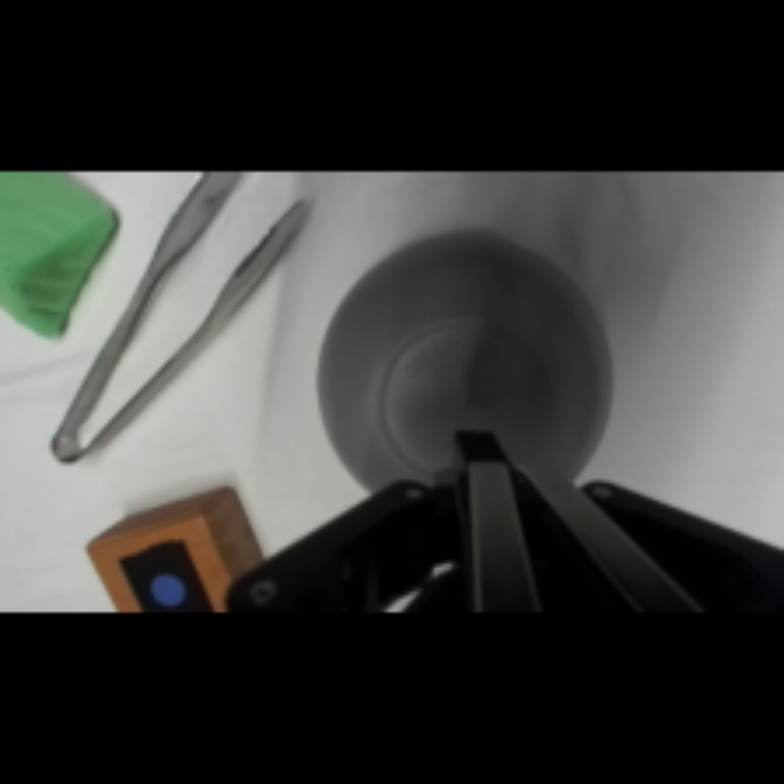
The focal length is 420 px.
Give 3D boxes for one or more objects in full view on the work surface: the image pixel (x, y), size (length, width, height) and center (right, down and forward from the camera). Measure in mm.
metal tongs: [208, 197]; [229, 57, 23]; [-142, -34, 262] mm
wooden block: [211, 530]; [93, 67, 35]; [-139, 106, 280] mm

